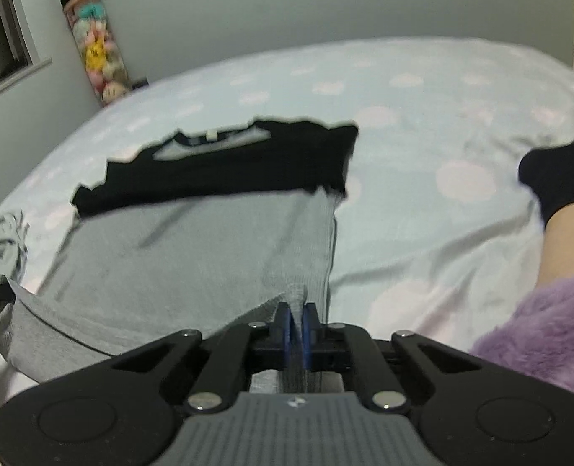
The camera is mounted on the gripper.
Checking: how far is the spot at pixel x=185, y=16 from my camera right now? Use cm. ~158 cm
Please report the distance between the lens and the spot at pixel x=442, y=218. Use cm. ~26 cm
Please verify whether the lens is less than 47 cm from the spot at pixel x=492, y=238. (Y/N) Y
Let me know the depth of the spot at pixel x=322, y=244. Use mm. ~271 mm
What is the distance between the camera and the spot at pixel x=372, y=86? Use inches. ~21 in
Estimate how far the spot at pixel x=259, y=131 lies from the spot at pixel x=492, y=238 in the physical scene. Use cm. ~34 cm
